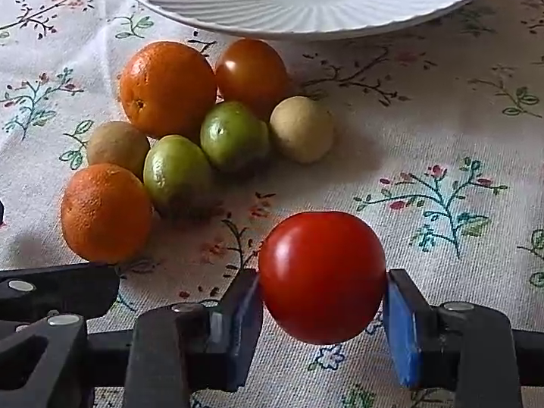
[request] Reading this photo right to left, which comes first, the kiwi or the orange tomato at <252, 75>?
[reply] the orange tomato
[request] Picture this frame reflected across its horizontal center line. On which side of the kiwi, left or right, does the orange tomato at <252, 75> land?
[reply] right
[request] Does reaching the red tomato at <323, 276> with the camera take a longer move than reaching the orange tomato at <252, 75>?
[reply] no
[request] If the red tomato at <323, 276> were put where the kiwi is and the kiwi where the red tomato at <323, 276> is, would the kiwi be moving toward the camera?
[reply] yes
